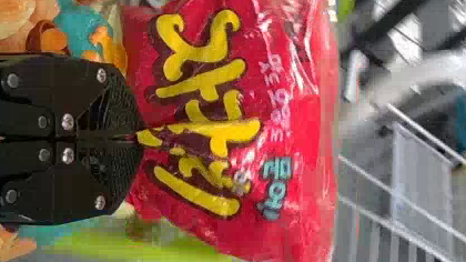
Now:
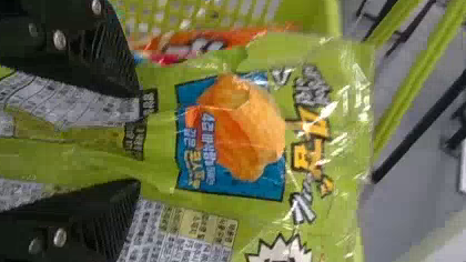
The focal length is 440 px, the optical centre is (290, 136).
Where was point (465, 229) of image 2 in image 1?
[349, 113]
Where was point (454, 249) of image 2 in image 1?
[341, 125]
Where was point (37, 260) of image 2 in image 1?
on the gripper
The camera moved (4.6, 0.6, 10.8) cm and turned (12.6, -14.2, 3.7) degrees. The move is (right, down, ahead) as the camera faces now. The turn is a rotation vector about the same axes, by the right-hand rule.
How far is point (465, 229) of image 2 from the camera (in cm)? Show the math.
In image 1: (349, 113)
Lens distortion: small
Without the rotation = (349, 113) rotated by (-12.6, 14.2, -3.7) degrees = (470, 205)
Shift in y = 205 - 229 = -24 px
Pixels from centre = 205 - 136 = 69 px
Depth = (focal length · move down - pixels from centre · move ahead) / shift = (440 · 0.6 - 69 · 10.8) / (-24) = (264 - 745.2) / (-24) = -481.2 / (-24) = 20.1 cm
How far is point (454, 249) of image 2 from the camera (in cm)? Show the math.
In image 1: (341, 125)
Lens distortion: small
Without the rotation = (341, 125) rotated by (-12.6, 14.2, -3.7) degrees = (462, 218)
Shift in y = 218 - 249 = -31 px
Pixels from centre = 218 - 136 = 82 px
Depth = (focal length · move down - pixels from centre · move ahead) / shift = (440 · 0.6 - 82 · 10.8) / (-31) = (264 - 885.6) / (-31) = -621.6 / (-31) = 20.1 cm
